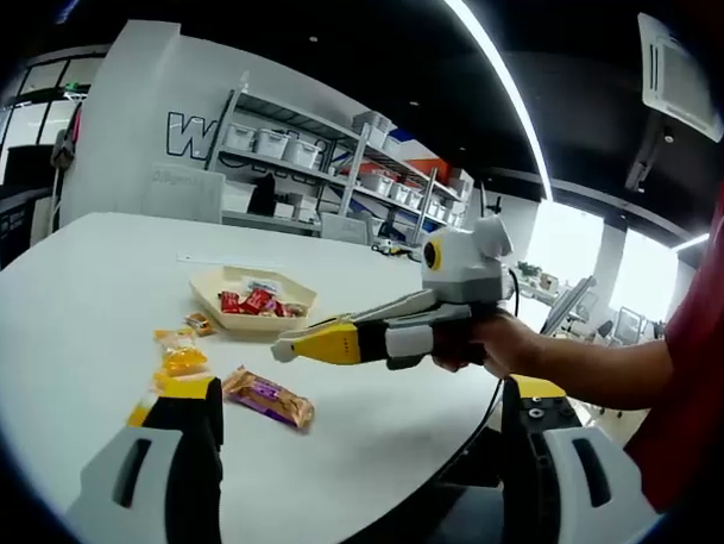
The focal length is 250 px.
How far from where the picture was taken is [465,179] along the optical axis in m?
4.743

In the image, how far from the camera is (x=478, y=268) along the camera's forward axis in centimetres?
18.7

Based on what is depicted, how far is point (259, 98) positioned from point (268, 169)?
0.919m

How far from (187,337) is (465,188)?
17.697 ft

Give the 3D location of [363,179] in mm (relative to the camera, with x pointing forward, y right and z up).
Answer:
(3203, 17, 1238)

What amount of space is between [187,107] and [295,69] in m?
1.420

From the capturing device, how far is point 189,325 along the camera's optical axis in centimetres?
26.9

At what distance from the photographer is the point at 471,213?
5.313m

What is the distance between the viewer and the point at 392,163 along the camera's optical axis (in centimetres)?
334.2

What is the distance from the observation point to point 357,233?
5.835 ft

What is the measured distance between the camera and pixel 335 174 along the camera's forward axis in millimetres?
3066

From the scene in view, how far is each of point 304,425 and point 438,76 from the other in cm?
327.9

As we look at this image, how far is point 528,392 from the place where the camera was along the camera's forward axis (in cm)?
8.0

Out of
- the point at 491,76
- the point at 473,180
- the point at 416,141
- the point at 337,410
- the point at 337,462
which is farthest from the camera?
the point at 473,180

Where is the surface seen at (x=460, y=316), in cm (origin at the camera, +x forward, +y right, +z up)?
(17.6, 7.4, -3.3)

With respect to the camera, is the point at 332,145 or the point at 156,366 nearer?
the point at 156,366
